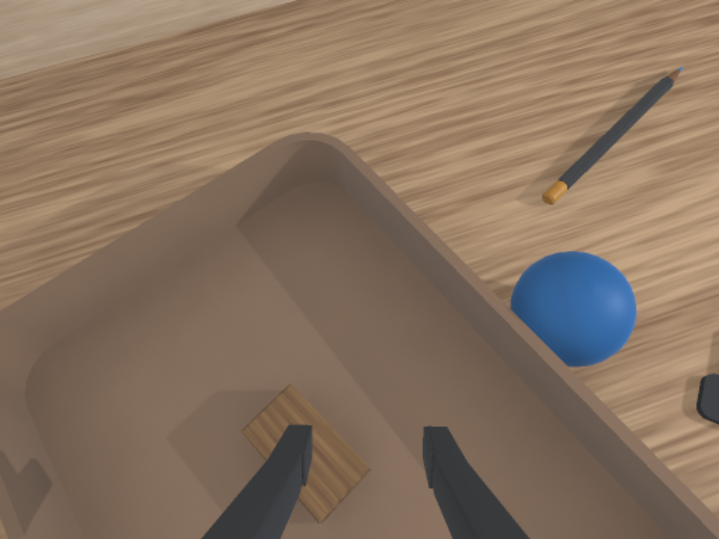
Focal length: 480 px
How far off is the pencil at (608,139) from whoever took this picture?
a) 25 centimeters b) 42 centimeters

a

How much distance separates the camera from the tray at (326,319)?
a) 5 centimeters b) 10 centimeters c) 22 centimeters

c

Along the viewing direction, how far away is the ball at (576,306)?
a) 5 centimeters b) 17 centimeters c) 9 centimeters

b

Find the distance between the block at (327,458) and the camera.
a) 18 centimeters b) 56 centimeters c) 101 centimeters d) 32 centimeters

a

Please estimate how far the ball at (576,306) lies from the tray at (326,319).
a) 10 centimeters b) 6 centimeters

a

How far is the point at (45,173) from where the picture was taken?
a) 16 centimeters b) 27 centimeters c) 9 centimeters d) 5 centimeters

b

Please tell me whether the point at (393,143) or the point at (355,351) is farther from the camera.
a) the point at (355,351) b) the point at (393,143)

b

Of the point at (534,215) and the point at (163,518), which sits deeper in the scene?
a) the point at (163,518) b) the point at (534,215)

b

